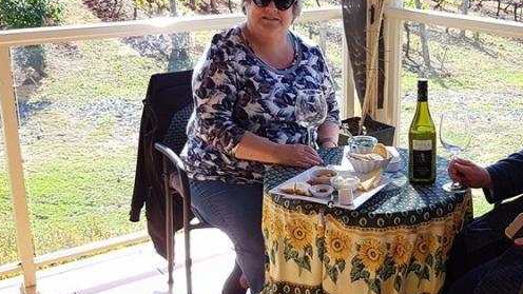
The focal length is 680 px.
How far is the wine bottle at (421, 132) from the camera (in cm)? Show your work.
Edge pixels: (422, 78), (421, 185)
Actual size ≈ 31.2 cm
Size in pixels = sqrt((422 - 421)^2 + (185 - 78)^2) = 107 px
Depth = focal length * actual size / size in pixels = 680 * 31.2 / 107 = 198.3 cm
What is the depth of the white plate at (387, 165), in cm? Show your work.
Edge pixels: (342, 161), (401, 161)
Actual size ≈ 18.4 cm
Size in pixels = 401 - 342 = 59 px
Depth = focal length * actual size / size in pixels = 680 * 18.4 / 59 = 212.1 cm
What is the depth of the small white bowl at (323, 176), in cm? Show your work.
Edge pixels: (307, 182), (336, 172)
Actual size ≈ 9.1 cm
Size in pixels = sqrt((336 - 307)^2 + (182 - 172)^2) = 31 px
Depth = focal length * actual size / size in pixels = 680 * 9.1 / 31 = 199.6 cm
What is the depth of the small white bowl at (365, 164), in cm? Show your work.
Edge pixels: (347, 158), (388, 159)
Actual size ≈ 12.5 cm
Size in pixels = sqrt((388 - 347)^2 + (159 - 158)^2) = 41 px
Depth = focal length * actual size / size in pixels = 680 * 12.5 / 41 = 207.3 cm
